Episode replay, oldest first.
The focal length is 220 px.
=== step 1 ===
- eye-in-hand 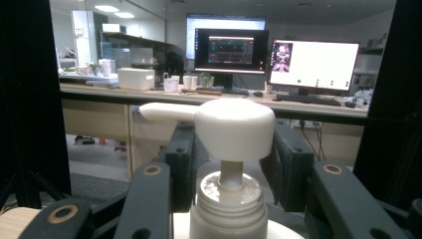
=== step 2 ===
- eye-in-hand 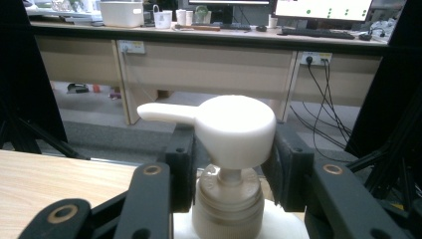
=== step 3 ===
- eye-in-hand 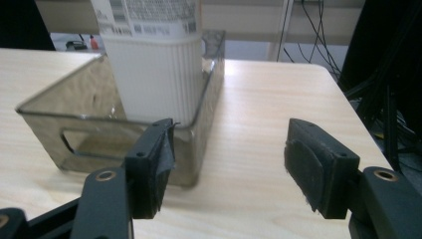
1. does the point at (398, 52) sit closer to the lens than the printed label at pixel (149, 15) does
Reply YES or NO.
NO
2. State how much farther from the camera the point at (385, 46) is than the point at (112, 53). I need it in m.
0.82 m
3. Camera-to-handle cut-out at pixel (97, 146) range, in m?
0.20 m
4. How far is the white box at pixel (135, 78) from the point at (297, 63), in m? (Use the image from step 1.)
1.21 m
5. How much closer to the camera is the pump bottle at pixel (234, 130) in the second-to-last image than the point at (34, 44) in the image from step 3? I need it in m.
1.15 m
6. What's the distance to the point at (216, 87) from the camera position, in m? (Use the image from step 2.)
1.52 m
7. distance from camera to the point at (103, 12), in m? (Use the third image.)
0.18 m
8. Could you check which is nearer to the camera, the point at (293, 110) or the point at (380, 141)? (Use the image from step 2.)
The point at (380, 141)
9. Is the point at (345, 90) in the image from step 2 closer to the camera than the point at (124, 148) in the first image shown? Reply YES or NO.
YES
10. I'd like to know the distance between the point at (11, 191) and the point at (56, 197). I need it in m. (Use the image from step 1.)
0.22 m
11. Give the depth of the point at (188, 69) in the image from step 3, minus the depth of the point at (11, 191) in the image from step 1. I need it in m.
-1.03 m
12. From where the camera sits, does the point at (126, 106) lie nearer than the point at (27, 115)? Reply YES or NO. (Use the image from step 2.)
NO
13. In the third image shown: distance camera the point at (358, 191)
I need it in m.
0.07 m
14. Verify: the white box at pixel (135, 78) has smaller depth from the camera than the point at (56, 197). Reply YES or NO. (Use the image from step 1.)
NO
